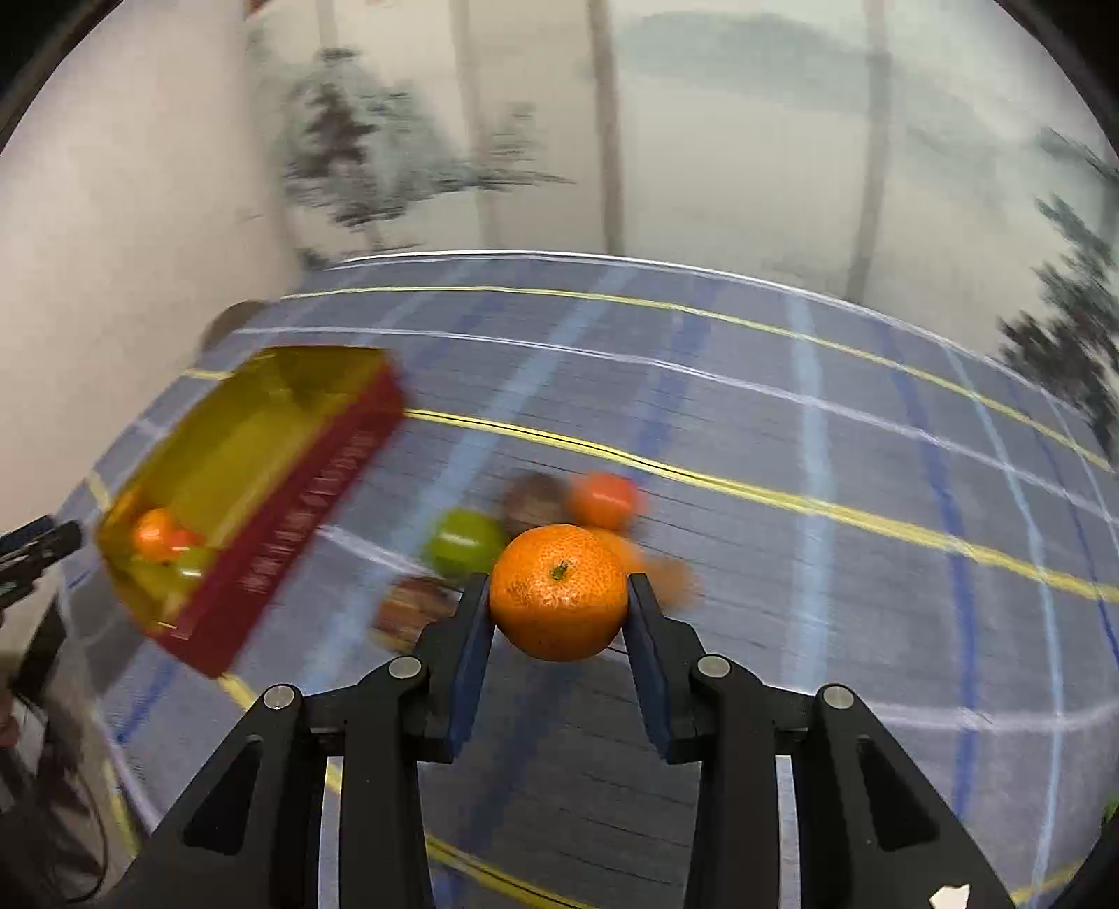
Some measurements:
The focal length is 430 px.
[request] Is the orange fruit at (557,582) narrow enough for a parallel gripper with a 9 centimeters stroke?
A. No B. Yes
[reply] B
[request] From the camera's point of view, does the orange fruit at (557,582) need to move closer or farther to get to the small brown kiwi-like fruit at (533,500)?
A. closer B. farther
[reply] B
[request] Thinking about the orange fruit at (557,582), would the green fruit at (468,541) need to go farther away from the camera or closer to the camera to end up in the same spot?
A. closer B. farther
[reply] A
